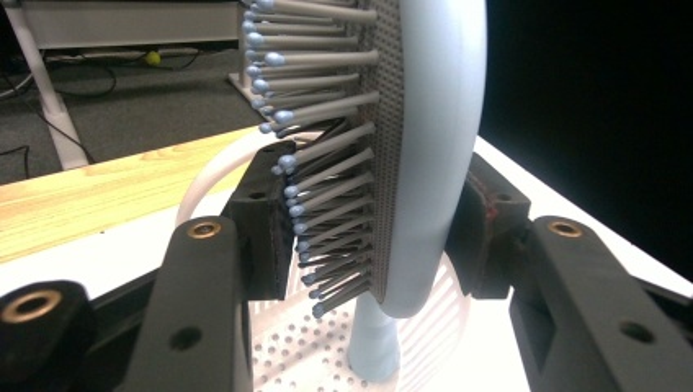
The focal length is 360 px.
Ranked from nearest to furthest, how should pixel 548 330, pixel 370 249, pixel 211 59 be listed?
pixel 548 330 → pixel 370 249 → pixel 211 59

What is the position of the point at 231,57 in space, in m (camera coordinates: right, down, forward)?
(-0.623, -0.746, 1.901)

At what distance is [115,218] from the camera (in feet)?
0.908

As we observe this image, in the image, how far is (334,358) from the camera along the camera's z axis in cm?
21.4

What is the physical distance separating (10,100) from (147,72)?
1.672ft

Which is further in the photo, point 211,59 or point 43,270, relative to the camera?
point 211,59

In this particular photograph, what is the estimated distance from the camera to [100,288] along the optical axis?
219mm

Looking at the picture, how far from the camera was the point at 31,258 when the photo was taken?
22.3 centimetres

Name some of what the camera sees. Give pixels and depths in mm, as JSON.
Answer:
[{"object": "light-blue hairbrush", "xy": [425, 155], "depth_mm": 71}]

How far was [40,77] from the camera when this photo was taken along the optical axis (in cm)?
116.8

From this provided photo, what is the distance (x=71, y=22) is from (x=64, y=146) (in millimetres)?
418

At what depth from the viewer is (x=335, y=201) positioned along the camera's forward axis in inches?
3.50

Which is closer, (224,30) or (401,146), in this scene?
(401,146)

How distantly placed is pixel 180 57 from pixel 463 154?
2.055m

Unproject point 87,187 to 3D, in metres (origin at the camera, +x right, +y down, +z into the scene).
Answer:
(-0.217, -0.008, 0.294)

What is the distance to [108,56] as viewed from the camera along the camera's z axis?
1.616 metres

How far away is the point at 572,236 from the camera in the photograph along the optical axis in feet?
0.238

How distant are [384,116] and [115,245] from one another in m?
0.243
